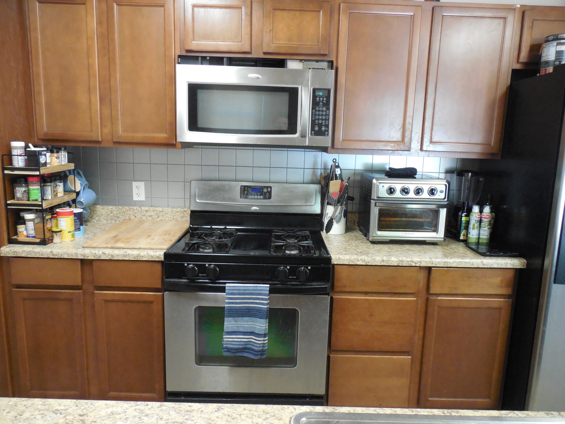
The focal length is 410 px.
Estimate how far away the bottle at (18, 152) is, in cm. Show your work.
Edges: (17, 141), (18, 166)
Real size ≈ 11.7 cm
Size in the image = √((18 - 17)² + (166 - 141)²) = 25 px
Distance = focal length · real size / size in the image = 410 · 11.7 / 25 = 191.9 cm
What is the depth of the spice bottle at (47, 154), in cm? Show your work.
Edges: (48, 145), (48, 166)
Real size ≈ 9.9 cm
Size in the image = 166 - 145 = 21 px
Distance = focal length · real size / size in the image = 410 · 9.9 / 21 = 193.3 cm
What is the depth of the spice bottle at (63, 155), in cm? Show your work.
Edges: (62, 147), (64, 164)
Real size ≈ 8.8 cm
Size in the image = √((64 - 62)² + (164 - 147)²) = 17 px
Distance = focal length · real size / size in the image = 410 · 8.8 / 17 = 212.2 cm
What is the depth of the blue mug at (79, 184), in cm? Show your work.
Edges: (63, 181), (87, 181)
Real size ≈ 13.6 cm
Size in the image = 87 - 63 = 24 px
Distance = focal length · real size / size in the image = 410 · 13.6 / 24 = 232.3 cm
